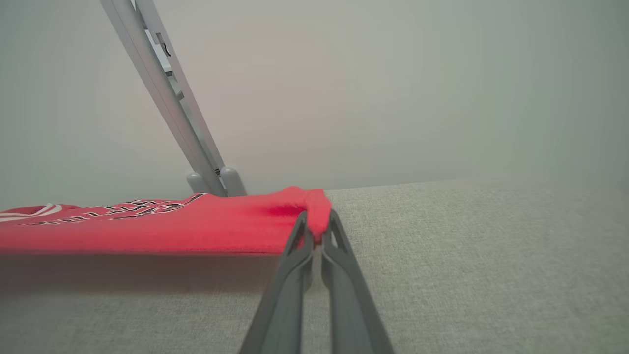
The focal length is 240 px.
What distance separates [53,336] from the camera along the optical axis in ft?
0.53

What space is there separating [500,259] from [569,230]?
64mm

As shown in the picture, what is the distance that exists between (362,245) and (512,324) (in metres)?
0.10

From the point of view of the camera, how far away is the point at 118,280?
195 millimetres

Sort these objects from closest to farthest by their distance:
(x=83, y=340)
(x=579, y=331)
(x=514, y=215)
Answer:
(x=579, y=331), (x=83, y=340), (x=514, y=215)

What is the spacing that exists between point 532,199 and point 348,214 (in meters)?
0.16

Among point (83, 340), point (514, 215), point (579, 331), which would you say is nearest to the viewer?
point (579, 331)

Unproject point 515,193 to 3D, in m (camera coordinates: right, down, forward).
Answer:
(0.179, -0.003, 0.211)

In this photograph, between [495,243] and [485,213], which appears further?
[485,213]

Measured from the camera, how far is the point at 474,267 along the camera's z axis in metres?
0.16

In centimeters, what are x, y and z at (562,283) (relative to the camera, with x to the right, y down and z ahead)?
(15.2, 5.3, 14.2)

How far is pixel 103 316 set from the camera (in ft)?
0.56

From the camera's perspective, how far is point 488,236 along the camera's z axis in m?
0.18

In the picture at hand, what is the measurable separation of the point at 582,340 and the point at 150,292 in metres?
0.27

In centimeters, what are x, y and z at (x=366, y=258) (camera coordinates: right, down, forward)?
(3.9, 4.5, 17.9)

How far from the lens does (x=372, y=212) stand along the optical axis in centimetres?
21.9

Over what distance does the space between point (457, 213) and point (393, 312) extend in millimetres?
107

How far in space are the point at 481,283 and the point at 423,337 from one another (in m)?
0.05

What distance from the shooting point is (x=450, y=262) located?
0.17 metres

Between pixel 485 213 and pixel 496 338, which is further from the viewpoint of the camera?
pixel 485 213

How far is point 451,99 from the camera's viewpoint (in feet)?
1.24

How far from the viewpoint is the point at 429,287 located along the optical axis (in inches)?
6.06

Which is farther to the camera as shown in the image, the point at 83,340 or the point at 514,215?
the point at 514,215
